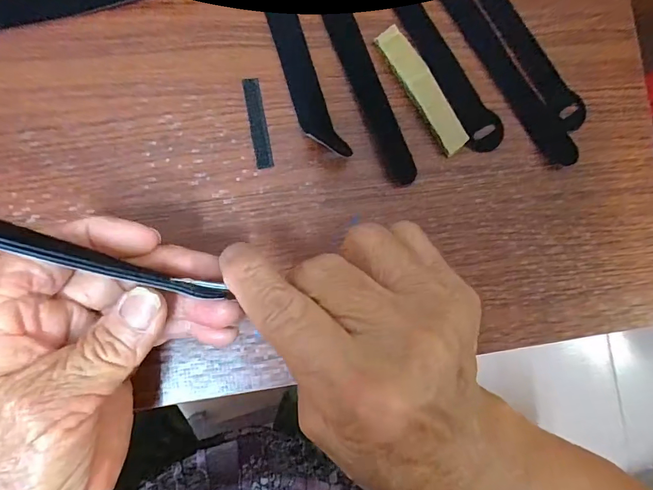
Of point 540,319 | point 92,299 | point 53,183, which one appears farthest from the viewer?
point 540,319

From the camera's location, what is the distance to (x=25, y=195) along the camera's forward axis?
0.218 m

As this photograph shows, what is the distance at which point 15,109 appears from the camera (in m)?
0.221

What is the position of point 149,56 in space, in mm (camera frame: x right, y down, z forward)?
(-104, -111, 237)

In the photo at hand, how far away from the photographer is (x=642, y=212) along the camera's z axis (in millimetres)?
276

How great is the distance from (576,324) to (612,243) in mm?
60

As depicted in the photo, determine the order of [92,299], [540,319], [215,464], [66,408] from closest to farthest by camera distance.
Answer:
[66,408], [92,299], [540,319], [215,464]

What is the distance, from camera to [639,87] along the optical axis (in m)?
0.281

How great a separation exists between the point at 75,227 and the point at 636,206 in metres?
0.333

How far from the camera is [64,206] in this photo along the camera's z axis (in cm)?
22.0

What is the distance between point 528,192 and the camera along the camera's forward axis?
25.9 cm

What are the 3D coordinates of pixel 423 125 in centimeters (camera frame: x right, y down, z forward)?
(6.1, -7.5, 25.2)

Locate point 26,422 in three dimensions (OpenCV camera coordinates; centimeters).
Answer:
(-9.7, 5.8, 13.1)

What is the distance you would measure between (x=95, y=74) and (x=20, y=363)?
16.9cm

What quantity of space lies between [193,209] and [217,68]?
0.086 metres

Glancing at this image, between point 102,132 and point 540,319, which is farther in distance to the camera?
point 540,319

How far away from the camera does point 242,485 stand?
0.255 metres

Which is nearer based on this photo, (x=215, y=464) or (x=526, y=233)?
(x=526, y=233)

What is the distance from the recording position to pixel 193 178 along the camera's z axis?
233 millimetres

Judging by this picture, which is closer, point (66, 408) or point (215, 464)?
point (66, 408)

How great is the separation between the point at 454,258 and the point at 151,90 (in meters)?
0.207

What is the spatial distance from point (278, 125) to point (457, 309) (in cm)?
16.0

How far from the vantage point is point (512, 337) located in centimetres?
25.1
